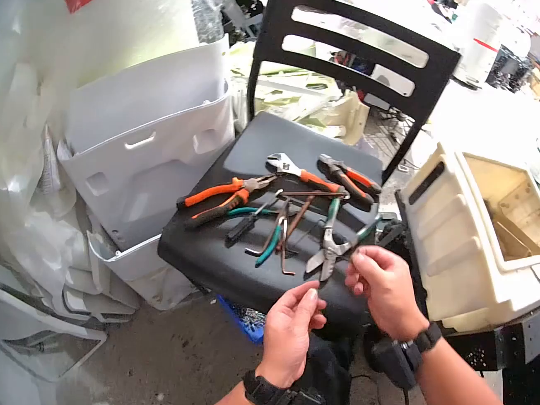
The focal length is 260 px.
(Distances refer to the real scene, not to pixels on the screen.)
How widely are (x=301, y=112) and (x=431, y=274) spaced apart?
0.662 meters

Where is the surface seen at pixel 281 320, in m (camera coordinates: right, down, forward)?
(0.010, 0.141, 0.286)

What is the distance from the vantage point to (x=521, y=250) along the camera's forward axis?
376mm

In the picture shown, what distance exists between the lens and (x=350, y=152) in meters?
0.574

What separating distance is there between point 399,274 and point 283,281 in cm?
20.1

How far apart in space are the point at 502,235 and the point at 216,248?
674 mm

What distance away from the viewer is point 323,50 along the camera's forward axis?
4.521ft

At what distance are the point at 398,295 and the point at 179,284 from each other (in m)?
0.671

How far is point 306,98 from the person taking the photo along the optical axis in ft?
2.731

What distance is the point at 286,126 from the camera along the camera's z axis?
600 millimetres

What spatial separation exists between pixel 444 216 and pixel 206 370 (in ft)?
2.729

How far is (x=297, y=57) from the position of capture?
47.3 centimetres

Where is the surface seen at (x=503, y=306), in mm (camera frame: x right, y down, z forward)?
(379, 167, 263)

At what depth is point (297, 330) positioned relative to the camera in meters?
0.263

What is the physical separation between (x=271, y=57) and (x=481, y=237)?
0.519 meters

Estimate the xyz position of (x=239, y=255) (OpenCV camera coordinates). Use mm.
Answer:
(-53, 90, 438)

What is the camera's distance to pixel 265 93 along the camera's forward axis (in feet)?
2.924

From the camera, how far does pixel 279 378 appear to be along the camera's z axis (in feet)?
0.805
